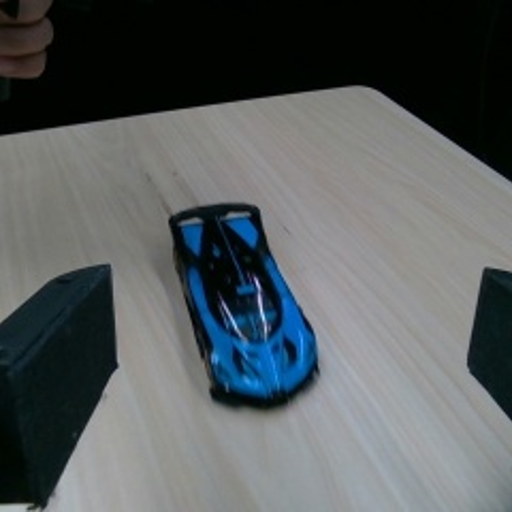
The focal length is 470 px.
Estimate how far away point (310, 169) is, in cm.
45.2
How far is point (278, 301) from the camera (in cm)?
28.7
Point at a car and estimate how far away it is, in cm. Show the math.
Pixel: (254, 336)
Edges: (191, 318), (290, 290)
Size in pixels = √((290 - 191)² + (318 - 290)²) = 103 px
Physical size ≈ 6.4 cm
Distance from the camera = focal length · physical size / size in pixels = 470 · 6.4 / 103 = 29.2 cm
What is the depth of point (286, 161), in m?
0.459
